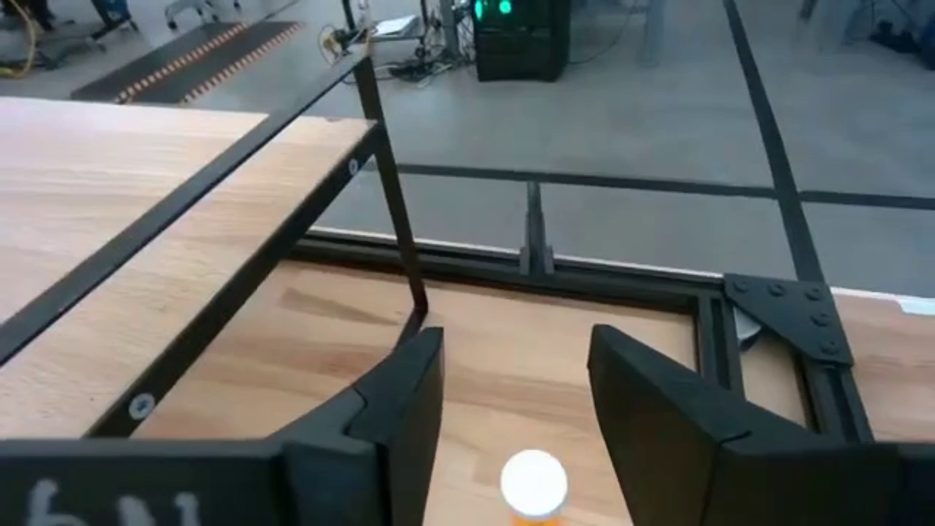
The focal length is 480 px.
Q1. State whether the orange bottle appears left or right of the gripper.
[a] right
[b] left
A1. a

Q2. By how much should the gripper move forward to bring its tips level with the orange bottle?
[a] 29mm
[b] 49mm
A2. b

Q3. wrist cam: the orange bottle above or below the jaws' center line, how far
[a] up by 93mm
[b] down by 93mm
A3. b

